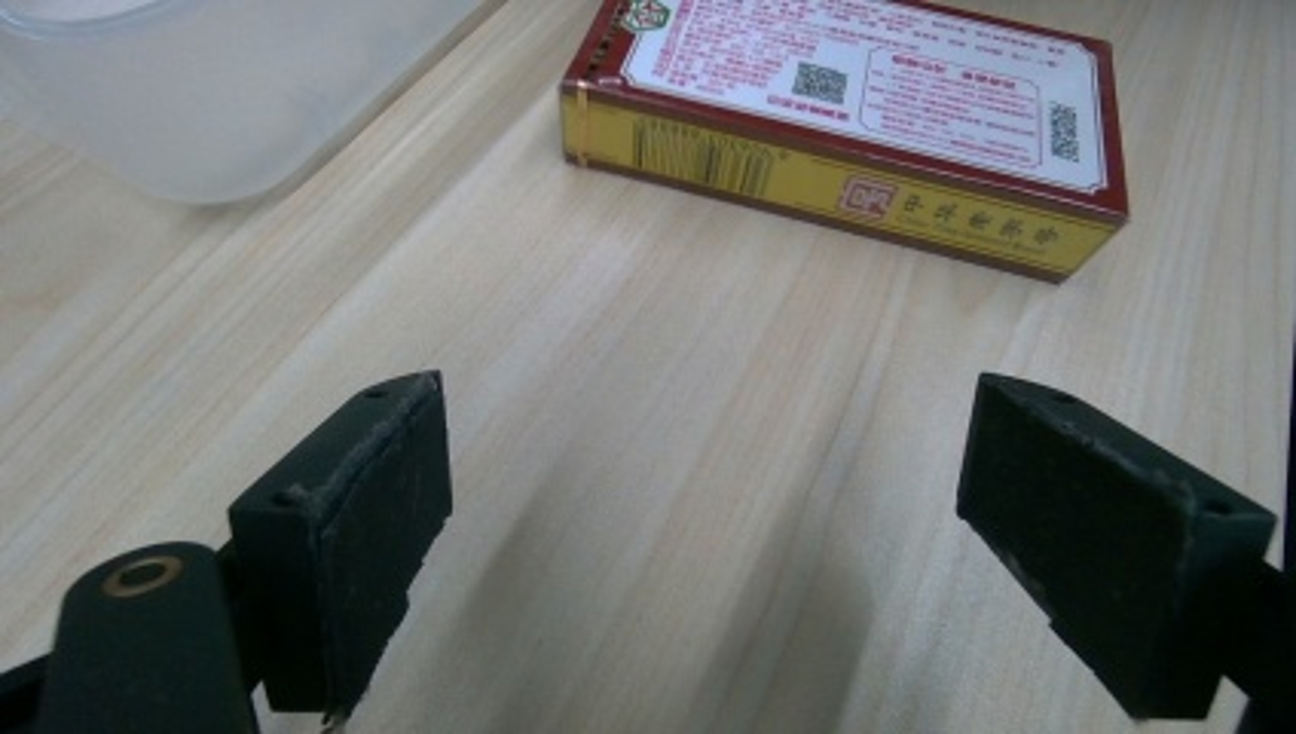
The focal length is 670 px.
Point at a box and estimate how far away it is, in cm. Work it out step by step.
Pixel: (906, 123)
Opposite edges: (585, 39), (1122, 172)
Size in pixels = sqrt((1122 - 585)^2 + (172 - 39)^2) = 553 px
Physical size: about 11.8 cm
Depth = focal length * physical size / size in pixels = 670 * 11.8 / 553 = 14.3 cm
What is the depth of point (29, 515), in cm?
11.8
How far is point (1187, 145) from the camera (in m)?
0.178
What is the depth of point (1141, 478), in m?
0.065
